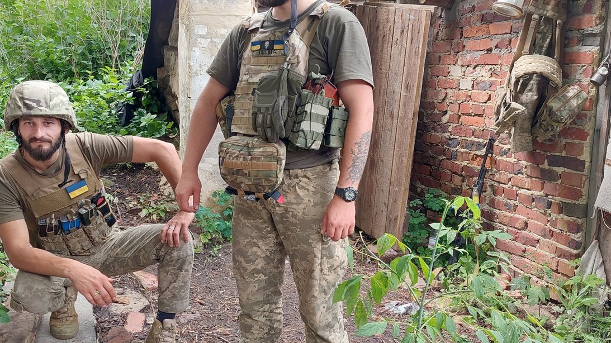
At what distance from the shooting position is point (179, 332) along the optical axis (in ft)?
11.2

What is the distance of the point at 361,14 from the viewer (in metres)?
5.63

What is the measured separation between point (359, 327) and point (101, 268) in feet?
5.28

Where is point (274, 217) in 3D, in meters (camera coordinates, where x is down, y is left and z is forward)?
(0.19, 0.13, 2.34)

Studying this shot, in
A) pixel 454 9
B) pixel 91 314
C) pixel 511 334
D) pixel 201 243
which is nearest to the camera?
pixel 511 334

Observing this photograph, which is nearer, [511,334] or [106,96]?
[511,334]

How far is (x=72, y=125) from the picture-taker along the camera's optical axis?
2764mm

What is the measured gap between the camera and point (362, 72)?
86.2 inches

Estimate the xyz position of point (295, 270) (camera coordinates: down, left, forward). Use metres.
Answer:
(0.43, 0.04, 2.38)

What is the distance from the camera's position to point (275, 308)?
8.16 feet

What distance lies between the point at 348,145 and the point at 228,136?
22.7 inches

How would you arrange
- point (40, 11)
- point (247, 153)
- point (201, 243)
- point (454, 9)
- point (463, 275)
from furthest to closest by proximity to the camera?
1. point (40, 11)
2. point (454, 9)
3. point (201, 243)
4. point (463, 275)
5. point (247, 153)

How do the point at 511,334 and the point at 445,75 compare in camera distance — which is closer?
the point at 511,334

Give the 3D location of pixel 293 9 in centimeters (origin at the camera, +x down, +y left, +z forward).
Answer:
(-64, 5, 222)

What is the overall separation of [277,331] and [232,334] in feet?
3.46

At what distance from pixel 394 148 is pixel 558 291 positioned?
192 centimetres

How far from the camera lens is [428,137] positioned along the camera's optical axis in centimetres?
612

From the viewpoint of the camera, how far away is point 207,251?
4839 millimetres

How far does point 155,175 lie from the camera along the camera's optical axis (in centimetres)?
614

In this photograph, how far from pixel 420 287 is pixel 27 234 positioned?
10.1 feet

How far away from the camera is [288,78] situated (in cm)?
220

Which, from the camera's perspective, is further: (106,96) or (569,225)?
(106,96)

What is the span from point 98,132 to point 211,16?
2.10 m
